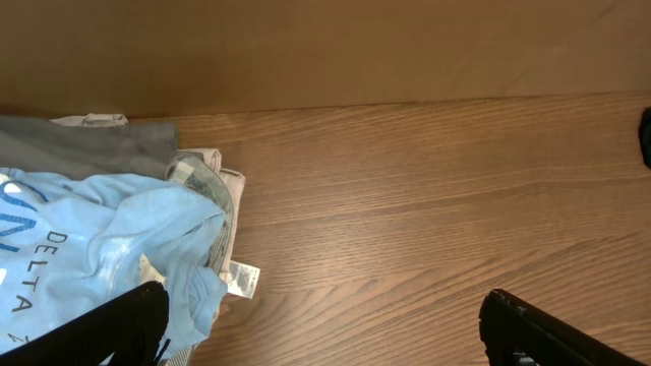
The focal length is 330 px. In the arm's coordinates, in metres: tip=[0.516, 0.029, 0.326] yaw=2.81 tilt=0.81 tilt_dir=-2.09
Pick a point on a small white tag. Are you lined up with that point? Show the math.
Small white tag: pixel (240, 279)
Going straight down, the gripper lands at: (272, 299)
Gap right in the picture ≈ -0.040 m
Gap up in the picture ≈ 0.023 m
Picture right, in the arm's axes = (cos(yaw), sin(yaw)) = (cos(2.81), sin(2.81)) = (-0.946, 0.326)
Picture up, in the arm's axes = (-sin(yaw), cos(yaw)) = (-0.326, -0.946)
Move = gap right * picture right + gap up * picture up = -0.040 * (-0.946, 0.326) + 0.023 * (-0.326, -0.946) = (0.030, -0.035) m
Target = tip + move = (0.516, 0.029) + (0.030, -0.035) = (0.546, -0.006) m
Distance to move = sqrt(0.030^2 + (-0.035)^2) = 0.046 m
Lined up (within 0.02 m)? 0.046 >= 0.02, so no
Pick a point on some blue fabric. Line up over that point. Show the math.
Blue fabric: pixel (79, 227)
Going straight down, the gripper lands at: (272, 299)
Gap right in the picture ≈ -0.173 m
Gap up in the picture ≈ 0.057 m
Picture right, in the arm's axes = (cos(yaw), sin(yaw)) = (cos(2.81), sin(2.81)) = (-0.946, 0.326)
Picture up, in the arm's axes = (-sin(yaw), cos(yaw)) = (-0.326, -0.946)
Move = gap right * picture right + gap up * picture up = -0.173 * (-0.946, 0.326) + 0.057 * (-0.326, -0.946) = (0.145, -0.110) m
Target = tip + move = (0.516, 0.029) + (0.145, -0.110) = (0.661, -0.081) m
Distance to move = sqrt(0.145^2 + (-0.110)^2) = 0.182 m
Lined up to begin with (within 0.02 m)? 0.182 >= 0.02, so no
